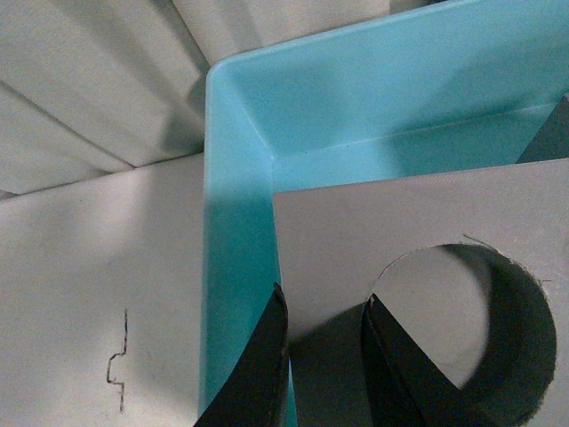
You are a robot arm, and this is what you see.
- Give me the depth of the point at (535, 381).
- 92 mm
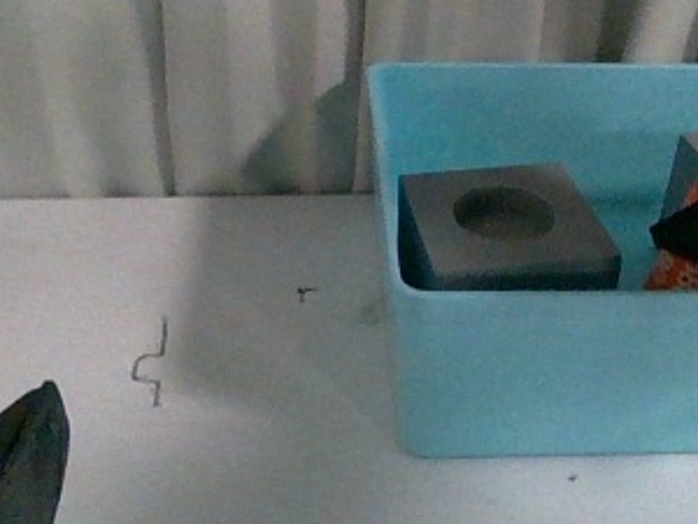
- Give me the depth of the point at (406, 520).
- 416 mm
